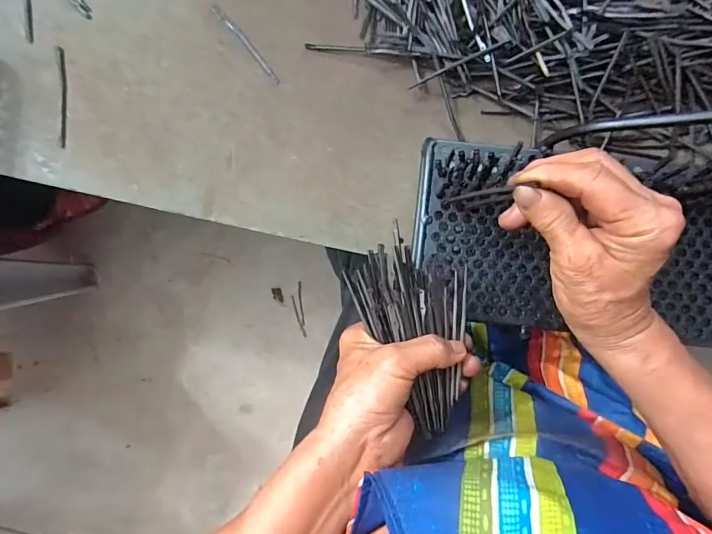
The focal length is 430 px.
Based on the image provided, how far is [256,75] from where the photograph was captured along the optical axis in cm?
43.4

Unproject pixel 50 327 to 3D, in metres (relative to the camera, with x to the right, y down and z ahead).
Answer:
(-0.680, 0.136, 0.964)

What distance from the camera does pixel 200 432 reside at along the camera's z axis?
104.3 centimetres

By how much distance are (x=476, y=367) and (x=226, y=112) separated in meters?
0.338

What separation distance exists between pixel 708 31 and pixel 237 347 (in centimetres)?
95.5

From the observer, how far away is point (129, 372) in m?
1.010

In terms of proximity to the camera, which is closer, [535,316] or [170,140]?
[535,316]

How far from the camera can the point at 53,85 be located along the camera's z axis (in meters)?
0.438

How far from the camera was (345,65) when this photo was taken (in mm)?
431

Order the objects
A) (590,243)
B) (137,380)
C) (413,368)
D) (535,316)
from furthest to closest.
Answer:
(137,380) → (535,316) → (413,368) → (590,243)

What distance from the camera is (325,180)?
0.431 metres

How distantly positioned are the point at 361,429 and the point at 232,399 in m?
0.854

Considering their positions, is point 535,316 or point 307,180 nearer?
point 535,316

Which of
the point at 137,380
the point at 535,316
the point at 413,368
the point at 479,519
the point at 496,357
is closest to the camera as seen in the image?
the point at 479,519

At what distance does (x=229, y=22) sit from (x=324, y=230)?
0.225 meters

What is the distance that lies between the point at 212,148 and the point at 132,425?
34.43 inches

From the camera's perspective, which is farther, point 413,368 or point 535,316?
point 535,316

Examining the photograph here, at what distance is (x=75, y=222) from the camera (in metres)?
0.950

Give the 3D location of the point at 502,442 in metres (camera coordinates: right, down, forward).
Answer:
(0.111, 0.133, 0.321)

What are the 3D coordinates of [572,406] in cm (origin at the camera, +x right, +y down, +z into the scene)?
(19.4, 12.5, 38.0)

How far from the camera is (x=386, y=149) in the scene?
0.428 metres

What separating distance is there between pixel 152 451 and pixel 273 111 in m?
0.946

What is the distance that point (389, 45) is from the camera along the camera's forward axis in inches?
16.70
